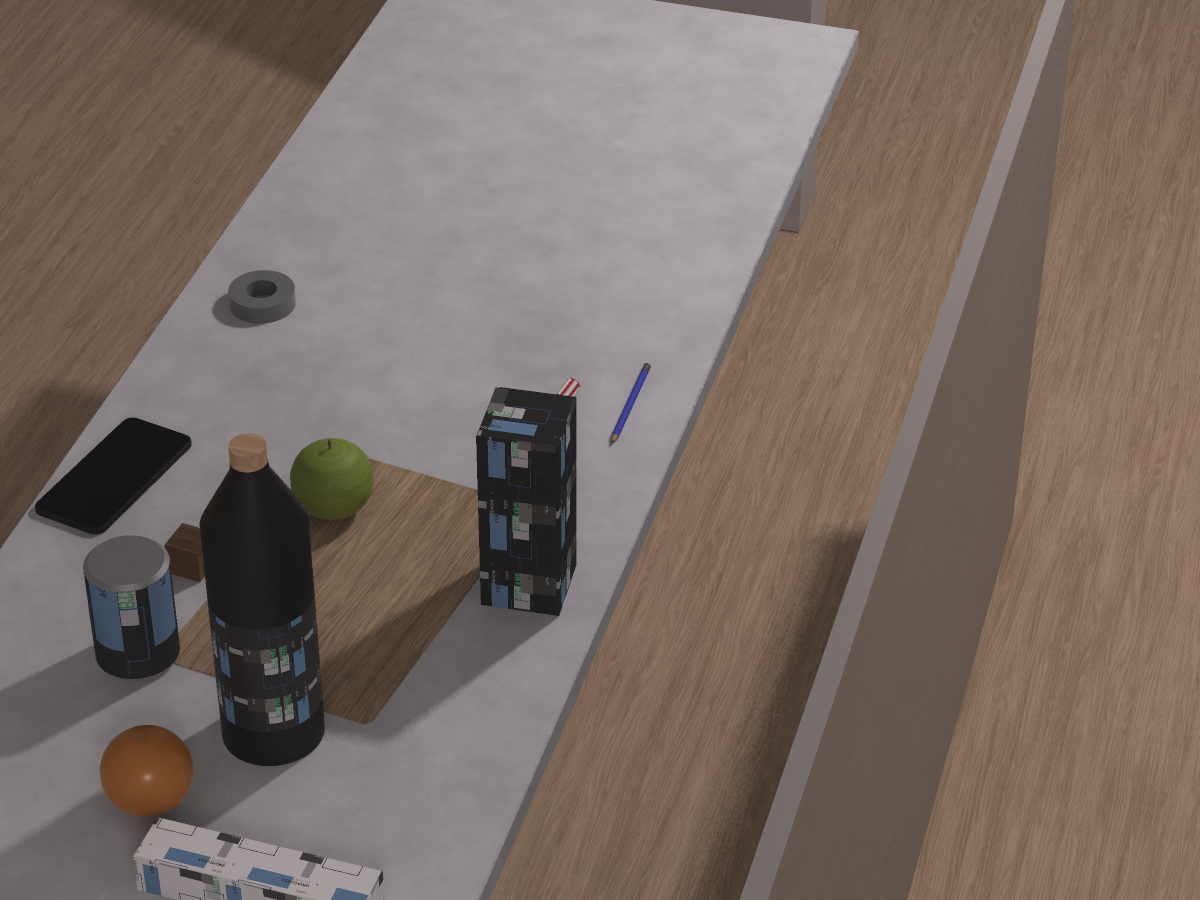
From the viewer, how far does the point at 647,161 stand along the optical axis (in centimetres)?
317.6

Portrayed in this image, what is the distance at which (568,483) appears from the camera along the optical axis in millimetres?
2535

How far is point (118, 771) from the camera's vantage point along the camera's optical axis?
2.341 m

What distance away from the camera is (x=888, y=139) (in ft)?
14.881

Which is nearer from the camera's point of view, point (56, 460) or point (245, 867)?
point (245, 867)

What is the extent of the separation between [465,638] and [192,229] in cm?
190.6

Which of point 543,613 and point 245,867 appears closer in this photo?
point 245,867

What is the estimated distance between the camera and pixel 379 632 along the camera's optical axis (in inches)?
100.82

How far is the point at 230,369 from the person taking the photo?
9.416ft

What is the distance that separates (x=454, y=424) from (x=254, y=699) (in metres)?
0.502

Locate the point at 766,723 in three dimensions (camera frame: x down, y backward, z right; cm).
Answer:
(33.3, -349.0, 20.2)

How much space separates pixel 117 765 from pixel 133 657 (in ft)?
0.545

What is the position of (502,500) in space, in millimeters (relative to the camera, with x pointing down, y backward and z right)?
(44, -2510, -85)

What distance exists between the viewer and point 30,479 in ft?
12.649

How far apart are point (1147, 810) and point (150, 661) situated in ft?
4.526

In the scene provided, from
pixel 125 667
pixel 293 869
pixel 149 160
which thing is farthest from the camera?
pixel 149 160

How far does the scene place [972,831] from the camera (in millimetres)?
3349
